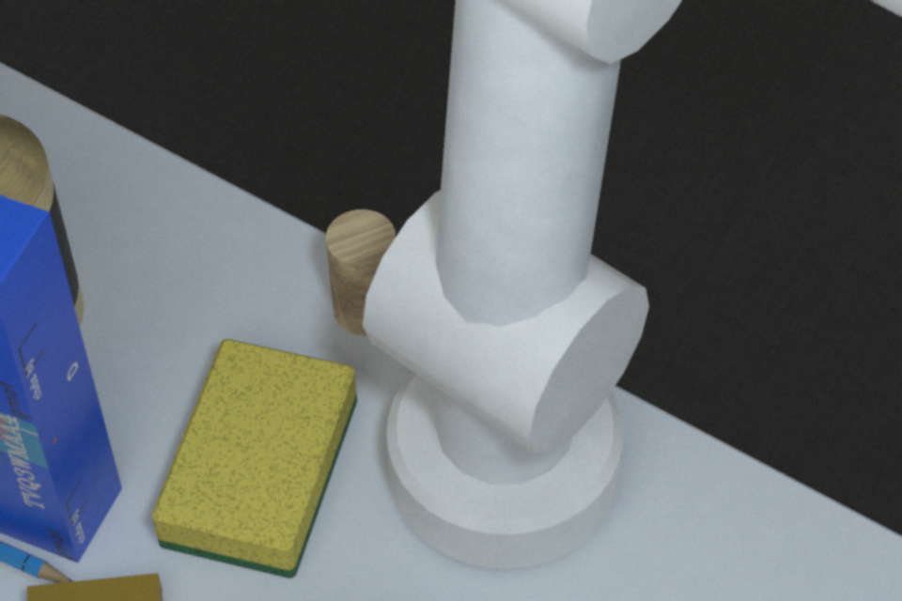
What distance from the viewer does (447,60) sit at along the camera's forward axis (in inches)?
81.24

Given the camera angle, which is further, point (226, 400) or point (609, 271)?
point (226, 400)

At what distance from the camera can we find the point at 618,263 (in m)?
1.926

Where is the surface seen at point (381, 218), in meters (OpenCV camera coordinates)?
(-0.028, -0.033, 0.908)

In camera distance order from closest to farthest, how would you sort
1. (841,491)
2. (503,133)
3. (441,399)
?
(503,133) < (441,399) < (841,491)

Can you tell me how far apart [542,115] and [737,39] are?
4.635 feet

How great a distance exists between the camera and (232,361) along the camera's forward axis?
898mm

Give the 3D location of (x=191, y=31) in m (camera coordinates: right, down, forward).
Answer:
(-0.243, -0.252, 2.089)

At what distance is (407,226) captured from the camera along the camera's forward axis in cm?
78.9

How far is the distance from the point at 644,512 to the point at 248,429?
160 millimetres

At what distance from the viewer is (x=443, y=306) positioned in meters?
0.779

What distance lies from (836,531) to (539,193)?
9.30 inches

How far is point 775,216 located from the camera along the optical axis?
1.953 metres

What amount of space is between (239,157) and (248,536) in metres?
1.174

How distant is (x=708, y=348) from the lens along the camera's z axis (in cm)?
187.3

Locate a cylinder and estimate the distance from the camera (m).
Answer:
(355, 262), 0.895 m

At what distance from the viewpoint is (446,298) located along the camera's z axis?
778mm
